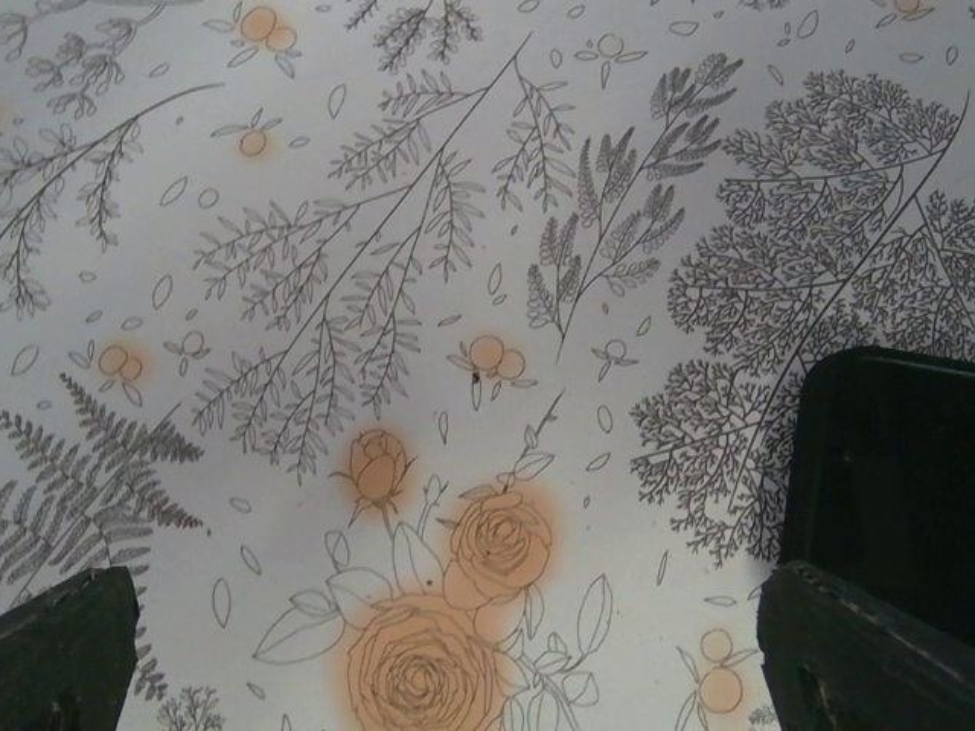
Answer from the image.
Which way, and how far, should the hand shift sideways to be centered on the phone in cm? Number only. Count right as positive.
12.9
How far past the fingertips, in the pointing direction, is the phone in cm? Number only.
7.0
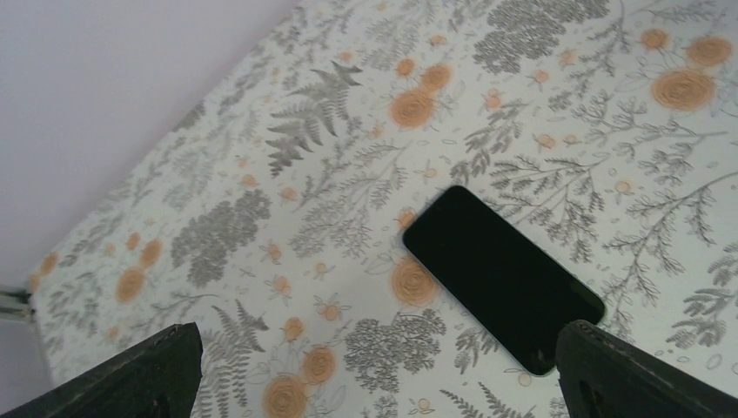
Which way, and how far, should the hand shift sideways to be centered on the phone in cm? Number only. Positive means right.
10.7
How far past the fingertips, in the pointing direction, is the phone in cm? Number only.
14.8
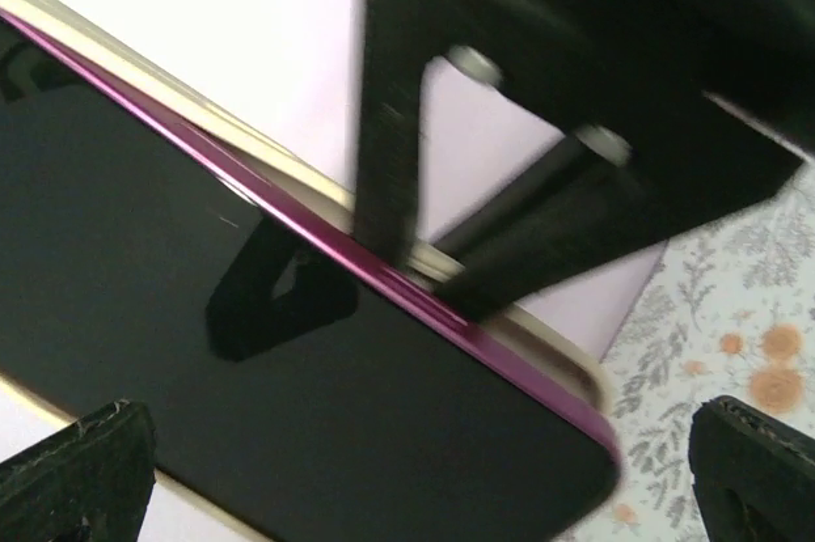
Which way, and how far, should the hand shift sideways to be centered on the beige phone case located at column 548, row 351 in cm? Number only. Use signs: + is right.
2.5
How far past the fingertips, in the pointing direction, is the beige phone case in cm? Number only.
2.0
